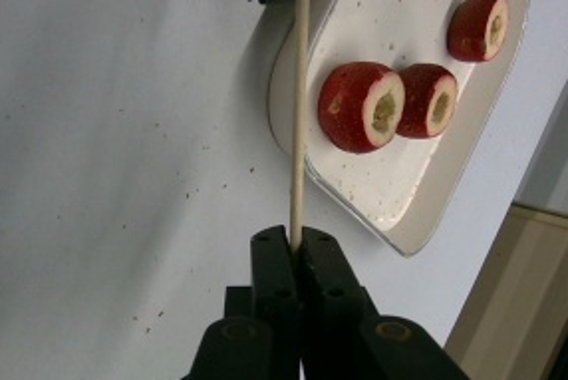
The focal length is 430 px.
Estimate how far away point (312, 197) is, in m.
0.175
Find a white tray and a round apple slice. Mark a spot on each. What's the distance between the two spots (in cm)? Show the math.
White tray: pixel (392, 184), depth ≈ 21.3 cm
Round apple slice: pixel (360, 96), depth ≈ 13.9 cm
Offset in the image plane ≈ 3.9 cm
Depth offset = 21.3 - 13.9 = 7.4 cm
Total distance = √(offset in the image plane² + depth offset²) = √(3.9² + 7.4²) = 8.4 cm
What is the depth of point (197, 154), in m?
0.126
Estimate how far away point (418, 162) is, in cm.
22.8
